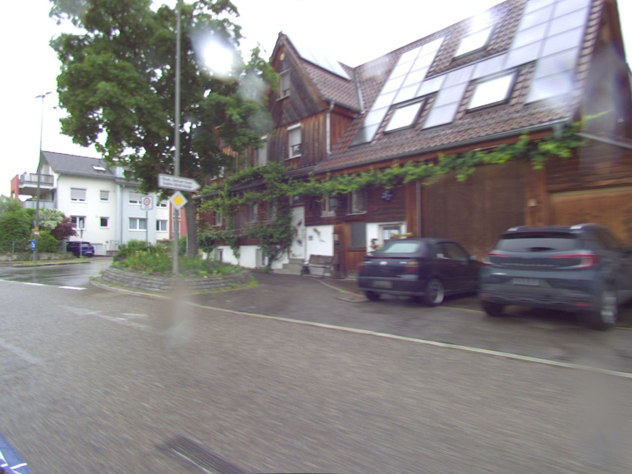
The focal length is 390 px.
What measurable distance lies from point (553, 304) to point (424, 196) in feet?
21.8

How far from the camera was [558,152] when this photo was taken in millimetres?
9555

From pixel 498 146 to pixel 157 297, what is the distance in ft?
30.2

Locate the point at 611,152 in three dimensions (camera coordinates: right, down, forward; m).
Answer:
(6.45, -1.80, 8.90)

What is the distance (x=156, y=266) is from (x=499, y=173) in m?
10.6

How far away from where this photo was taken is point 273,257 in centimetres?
1697

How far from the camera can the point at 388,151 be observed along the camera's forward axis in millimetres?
12759

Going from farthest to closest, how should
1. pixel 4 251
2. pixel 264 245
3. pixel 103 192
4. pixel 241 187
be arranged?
1. pixel 103 192
2. pixel 4 251
3. pixel 241 187
4. pixel 264 245

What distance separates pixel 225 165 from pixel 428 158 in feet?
25.3

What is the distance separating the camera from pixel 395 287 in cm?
797

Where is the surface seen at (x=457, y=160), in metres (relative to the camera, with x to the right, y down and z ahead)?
(3.88, -2.04, 11.04)

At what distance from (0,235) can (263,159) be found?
27.0m

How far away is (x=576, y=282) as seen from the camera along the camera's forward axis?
5.74m

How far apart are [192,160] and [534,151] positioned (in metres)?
10.6

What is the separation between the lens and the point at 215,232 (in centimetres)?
1972

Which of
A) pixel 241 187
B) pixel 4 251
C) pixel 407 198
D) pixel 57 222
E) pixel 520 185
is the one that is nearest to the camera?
pixel 520 185

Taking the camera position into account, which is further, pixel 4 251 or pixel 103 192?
pixel 103 192

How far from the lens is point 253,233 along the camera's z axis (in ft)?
57.3

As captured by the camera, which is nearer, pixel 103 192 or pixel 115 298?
pixel 115 298

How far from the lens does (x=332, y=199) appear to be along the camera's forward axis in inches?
550

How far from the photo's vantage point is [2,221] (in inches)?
1187

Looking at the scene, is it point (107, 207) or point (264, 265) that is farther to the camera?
point (107, 207)

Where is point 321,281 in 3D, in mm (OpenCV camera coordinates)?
(167, 1461, 13339)
